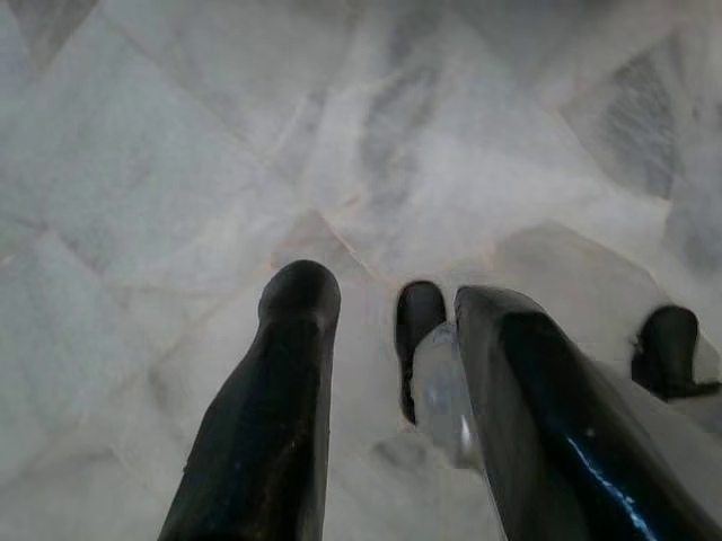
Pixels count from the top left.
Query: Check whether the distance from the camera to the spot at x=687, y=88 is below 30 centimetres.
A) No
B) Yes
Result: A)
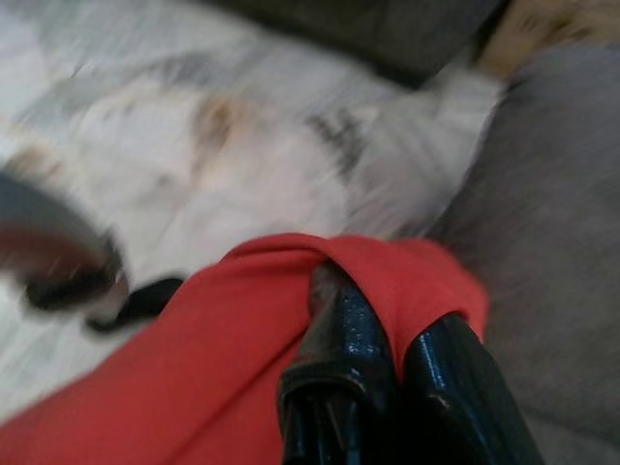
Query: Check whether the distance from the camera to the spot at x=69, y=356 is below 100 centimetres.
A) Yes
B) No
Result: A)
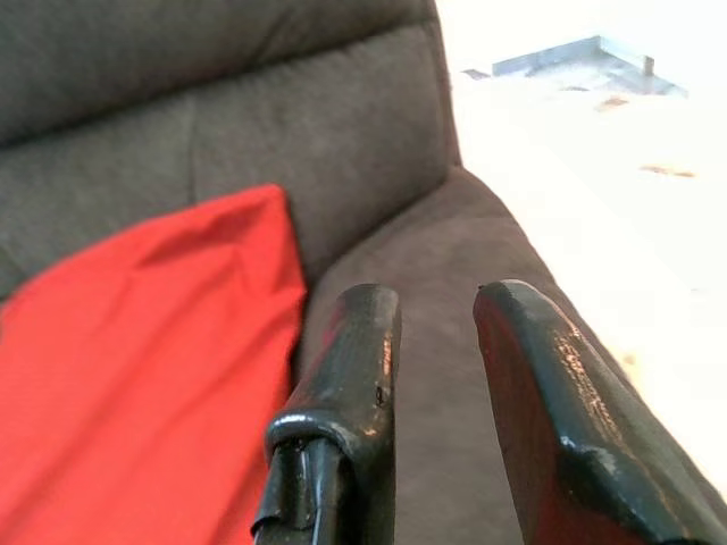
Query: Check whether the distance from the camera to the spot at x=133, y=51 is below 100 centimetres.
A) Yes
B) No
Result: A)
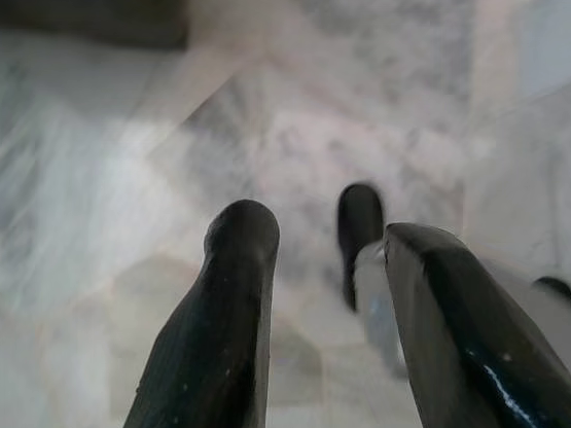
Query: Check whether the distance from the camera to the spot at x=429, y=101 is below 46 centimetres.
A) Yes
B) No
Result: B)
